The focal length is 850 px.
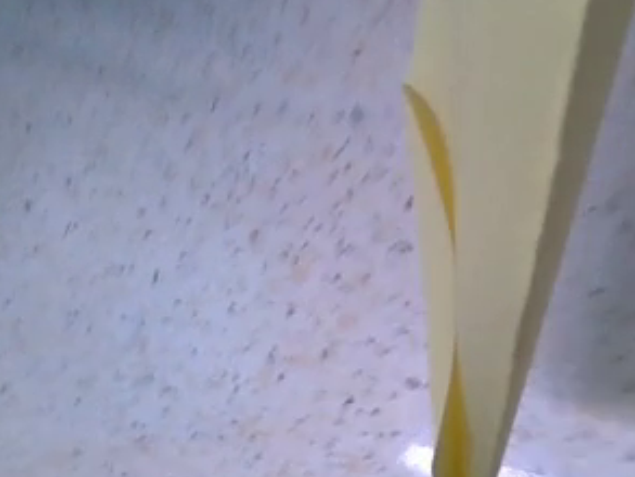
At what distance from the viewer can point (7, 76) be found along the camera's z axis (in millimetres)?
339

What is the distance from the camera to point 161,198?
28.8 cm

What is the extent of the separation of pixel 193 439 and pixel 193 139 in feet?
0.319

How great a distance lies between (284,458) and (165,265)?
0.075m

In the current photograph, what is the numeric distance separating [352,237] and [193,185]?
64 mm

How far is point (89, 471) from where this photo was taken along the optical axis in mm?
323

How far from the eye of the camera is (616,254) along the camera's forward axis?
0.189 meters

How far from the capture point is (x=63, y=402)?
1.084 ft

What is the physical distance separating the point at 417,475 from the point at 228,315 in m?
0.080

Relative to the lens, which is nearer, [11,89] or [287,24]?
[287,24]

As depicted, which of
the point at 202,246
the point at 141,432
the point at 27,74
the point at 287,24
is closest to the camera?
the point at 287,24

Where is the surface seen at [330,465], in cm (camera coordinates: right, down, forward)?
(0.4, 6.6, 24.9)

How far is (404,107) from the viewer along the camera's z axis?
21.8cm

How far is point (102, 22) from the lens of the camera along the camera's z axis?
302 mm

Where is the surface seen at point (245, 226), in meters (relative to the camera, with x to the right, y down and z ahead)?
(-0.021, -0.003, 0.265)

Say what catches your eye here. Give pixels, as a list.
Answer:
- paper [525,70]

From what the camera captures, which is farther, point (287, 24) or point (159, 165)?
point (159, 165)

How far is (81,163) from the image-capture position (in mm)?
314
